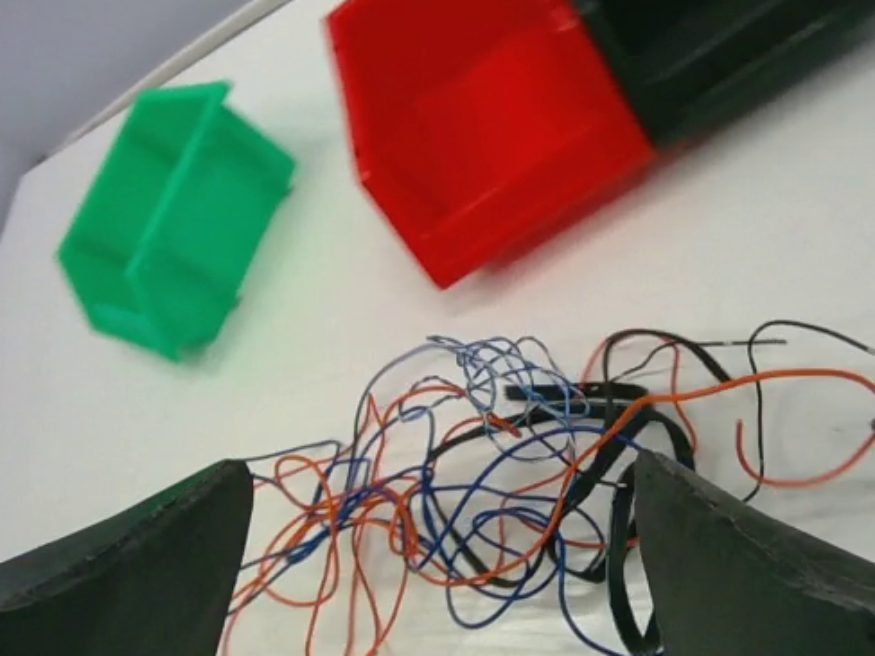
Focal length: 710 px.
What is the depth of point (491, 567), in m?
0.31
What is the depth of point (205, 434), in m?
0.46
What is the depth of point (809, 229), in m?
0.29
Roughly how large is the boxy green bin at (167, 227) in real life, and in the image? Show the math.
Physical size ≈ 17.6 cm
Opposite edges: (116, 335), (232, 112)
Apparent size = √((232 − 116)² + (335 − 112)²) = 251 px
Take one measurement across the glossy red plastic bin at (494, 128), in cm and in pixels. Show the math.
Physical size ≈ 11.8 cm
Opposite edges: (355, 160), (584, 32)
Apparent size = √((584 − 355)² + (160 − 32)²) = 262 px
